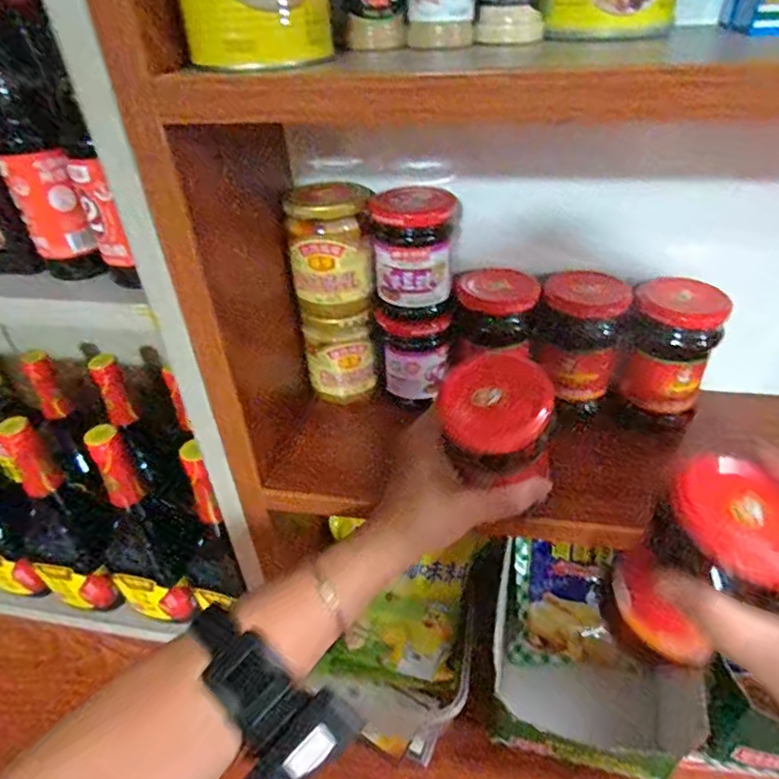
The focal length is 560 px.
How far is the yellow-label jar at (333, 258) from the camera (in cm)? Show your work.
Edges: (327, 182), (329, 318)
Real span ≈ 10.8 cm
Apparent span = sqrt((329 - 327)^2 + (318 - 182)^2) = 136 px
Distance = focal length * real span / apparent span = 560 * 10.8 / 136 = 44.5 cm
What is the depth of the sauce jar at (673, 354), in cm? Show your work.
Edges: (688, 278), (655, 430)
Real span ≈ 12.3 cm
Apparent span = sqrt((688 - 655)^2 + (430 - 278)^2) = 156 px
Distance = focal length * real span / apparent span = 560 * 12.3 / 156 = 44.2 cm
